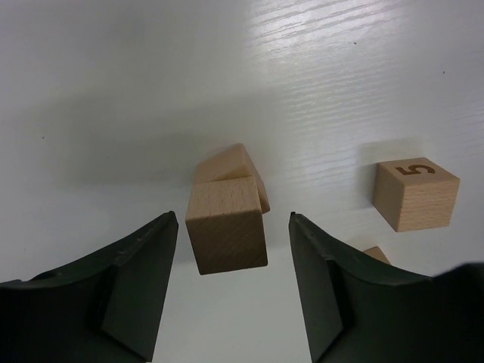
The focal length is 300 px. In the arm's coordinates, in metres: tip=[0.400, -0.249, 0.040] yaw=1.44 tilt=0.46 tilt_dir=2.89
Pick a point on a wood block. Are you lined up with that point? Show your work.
Wood block: at (416, 192)
Spot straight below the gripper: (231, 218)
Offset right in the image ≈ 0.094 m
Offset up in the image ≈ 0.010 m
Image right, in the arm's axes = (cos(yaw), sin(yaw)) = (cos(1.44), sin(1.44)) = (0.130, 0.991)
Image up, in the arm's axes = (-sin(yaw), cos(yaw)) = (-0.991, 0.130)
Move = offset right × image right + offset up × image up = 0.094 × (0.130, 0.991) + 0.010 × (-0.991, 0.130) = (0.002, 0.094) m
New position = tip + move = (0.400, -0.249) + (0.002, 0.094) = (0.402, -0.155) m
Distance to move = √(0.002² + 0.094²) = 0.094 m
Lined up (within 0.02 m)? 0.094 ≥ 0.02, so no
